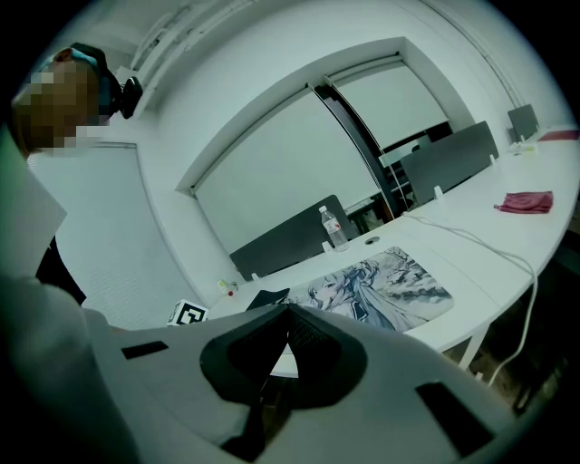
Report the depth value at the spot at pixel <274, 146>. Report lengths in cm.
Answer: Approximately 83 cm.
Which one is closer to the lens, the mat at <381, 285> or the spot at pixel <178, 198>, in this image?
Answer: The mat at <381, 285>.
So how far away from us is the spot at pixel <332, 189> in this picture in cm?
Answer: Approximately 80 cm.
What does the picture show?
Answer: A fisheye view of a white room with a long white table holding a printed mat, a water bottle and a dark red item, with a person wearing head-mounted gear at the left and a gripper at the bottom.
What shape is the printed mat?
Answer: The mat is rectangular.
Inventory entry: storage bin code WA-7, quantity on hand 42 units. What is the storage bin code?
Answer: The storage bin code is WA-7.
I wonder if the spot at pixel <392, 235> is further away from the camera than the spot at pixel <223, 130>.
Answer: No.
